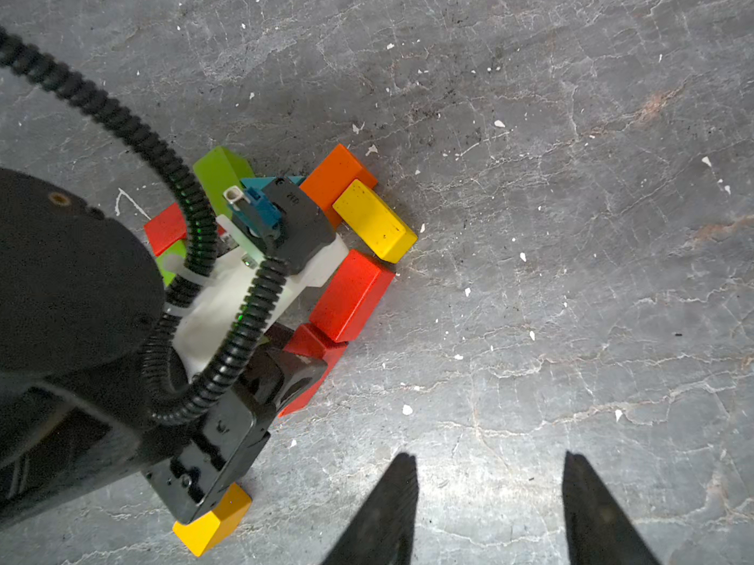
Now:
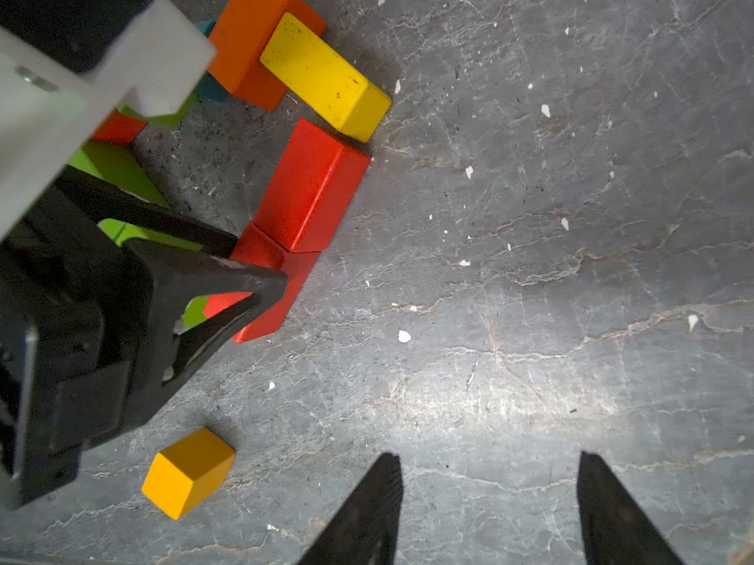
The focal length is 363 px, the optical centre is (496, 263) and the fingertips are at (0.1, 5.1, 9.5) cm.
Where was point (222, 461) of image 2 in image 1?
[242, 507]
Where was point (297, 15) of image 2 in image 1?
[362, 181]
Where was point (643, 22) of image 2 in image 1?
[588, 209]
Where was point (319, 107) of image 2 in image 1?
[370, 242]
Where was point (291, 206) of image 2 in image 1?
[338, 310]
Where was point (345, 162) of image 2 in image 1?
[379, 279]
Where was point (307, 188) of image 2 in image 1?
[351, 297]
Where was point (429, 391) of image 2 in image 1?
[422, 456]
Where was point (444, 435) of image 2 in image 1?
[430, 494]
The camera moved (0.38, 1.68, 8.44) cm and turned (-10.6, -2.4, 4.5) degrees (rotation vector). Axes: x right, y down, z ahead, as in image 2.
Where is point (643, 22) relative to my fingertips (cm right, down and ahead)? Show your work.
Match in image 1: (588, 209)
Lens distortion: small, but non-square pixels can throw off triangulation
Depth ≈ 18.0 cm
Right of the camera ≈ 7.4 cm
Down from the camera ≈ -11.2 cm
From the fingertips = (right, down, depth) − fingertips = (7.4, -11.2, 18.0) − (0.1, 5.1, 9.5) = (7.3, -16.3, 8.5) cm
Between the fingers? no
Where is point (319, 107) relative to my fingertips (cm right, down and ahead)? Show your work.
Match in image 1: (370, 242)
Lens distortion: small, but non-square pixels can throw off triangulation
Depth ≈ 18.4 cm
Right of the camera ≈ -9.0 cm
Down from the camera ≈ -7.4 cm
From the fingertips = (right, down, depth) − fingertips = (-9.0, -7.4, 18.4) − (0.1, 5.1, 9.5) = (-9.1, -12.5, 8.9) cm
Between the fingers? no
